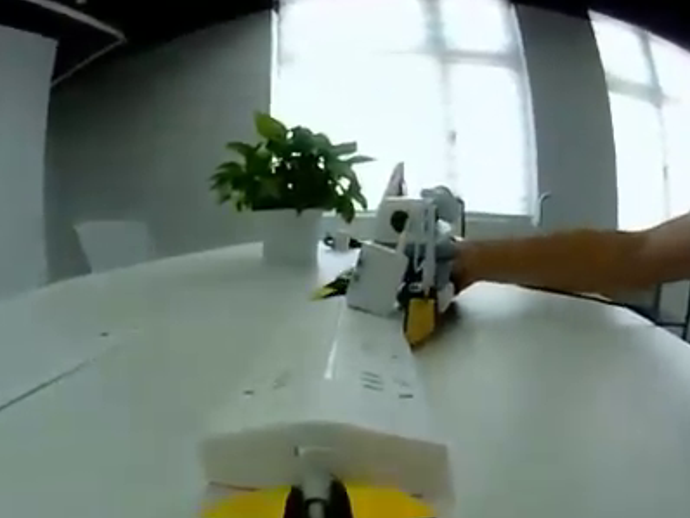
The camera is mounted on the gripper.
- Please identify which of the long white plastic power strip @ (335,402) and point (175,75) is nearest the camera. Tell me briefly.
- Closer: the long white plastic power strip @ (335,402)
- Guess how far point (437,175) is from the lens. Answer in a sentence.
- It's roughly 2.31 m from the lens.
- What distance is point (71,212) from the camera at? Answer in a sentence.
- That's 2.65 m.
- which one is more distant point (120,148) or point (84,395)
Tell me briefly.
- Point (120,148), I'd say.
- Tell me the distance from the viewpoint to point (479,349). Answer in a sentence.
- It's about 0.28 m away.
